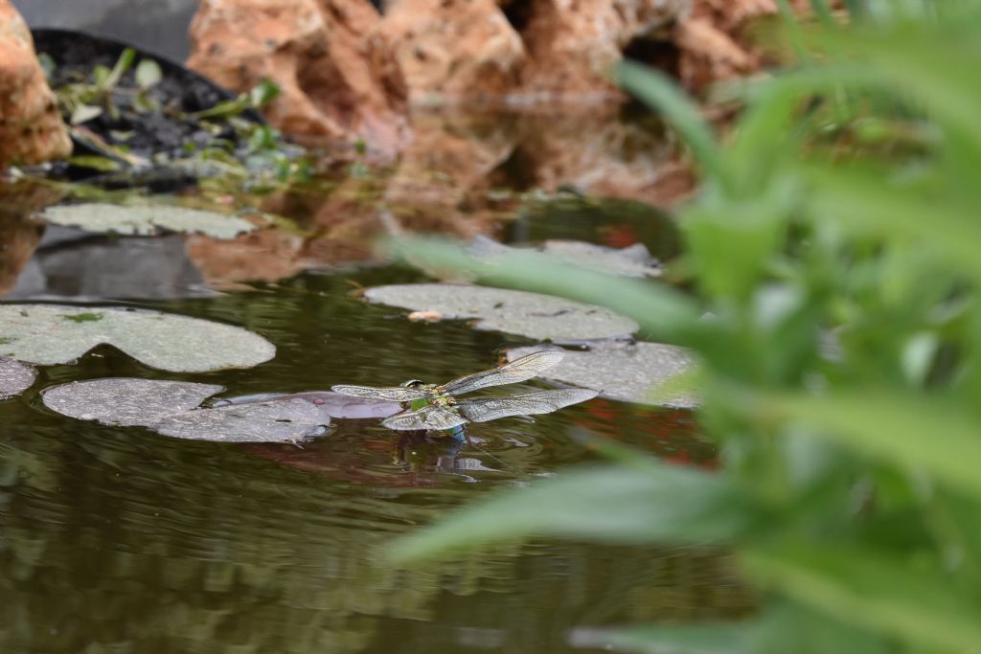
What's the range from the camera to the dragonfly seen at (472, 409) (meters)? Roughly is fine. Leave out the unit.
0.67

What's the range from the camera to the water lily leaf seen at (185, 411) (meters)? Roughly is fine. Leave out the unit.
0.65

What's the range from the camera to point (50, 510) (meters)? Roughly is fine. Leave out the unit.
0.56

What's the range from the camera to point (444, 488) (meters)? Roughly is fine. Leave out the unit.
0.60

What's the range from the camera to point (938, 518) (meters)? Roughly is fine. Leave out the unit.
0.33

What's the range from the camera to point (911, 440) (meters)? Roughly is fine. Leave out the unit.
0.31

